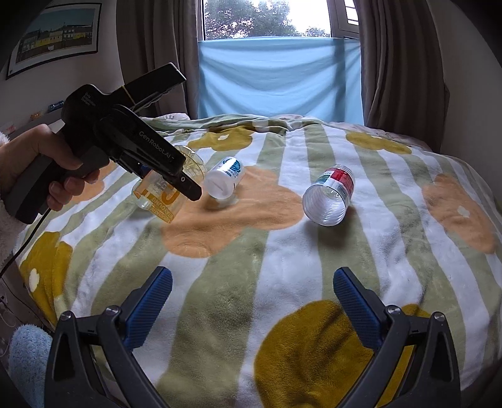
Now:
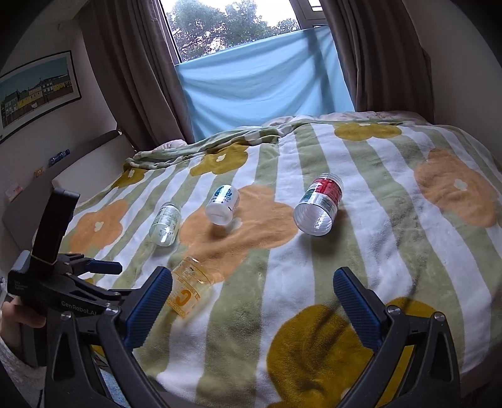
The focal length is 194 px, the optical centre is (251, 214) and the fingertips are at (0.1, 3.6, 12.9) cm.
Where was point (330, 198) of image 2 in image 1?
[346, 188]
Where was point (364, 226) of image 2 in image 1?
[373, 227]
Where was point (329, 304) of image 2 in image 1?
[338, 301]
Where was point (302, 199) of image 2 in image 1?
[316, 182]
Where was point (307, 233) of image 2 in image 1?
[314, 220]
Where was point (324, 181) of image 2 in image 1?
[338, 171]
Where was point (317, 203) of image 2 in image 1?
[333, 187]
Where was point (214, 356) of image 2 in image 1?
[184, 348]
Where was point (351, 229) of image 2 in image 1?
[360, 226]
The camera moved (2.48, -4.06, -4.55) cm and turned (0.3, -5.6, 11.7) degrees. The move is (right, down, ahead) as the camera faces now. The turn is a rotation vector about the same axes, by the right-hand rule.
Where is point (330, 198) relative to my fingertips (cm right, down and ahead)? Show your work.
Same point in image 1: (346, 188)
Lens distortion: too large to triangulate
Depth by eye ≈ 28.4 cm
Right of the camera ≈ 12.4 cm
Down from the camera ≈ -2.5 cm
Offset = (right, down, depth) - fingertips = (12.4, -2.5, 28.4) - (0.1, 3.6, 12.9) = (12.3, -6.1, 15.5) cm
Would the fingertips close on that exact spot? no
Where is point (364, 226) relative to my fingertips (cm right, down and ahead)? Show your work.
Same point in image 1: (373, 227)
Lens distortion: too large to triangulate
Depth by eye ≈ 27.7 cm
Right of the camera ≈ 18.5 cm
Down from the camera ≈ 2.0 cm
Offset = (right, down, depth) - fingertips = (18.5, 2.0, 27.7) - (0.1, 3.6, 12.9) = (18.4, -1.6, 14.8) cm
Would the fingertips close on that exact spot? no
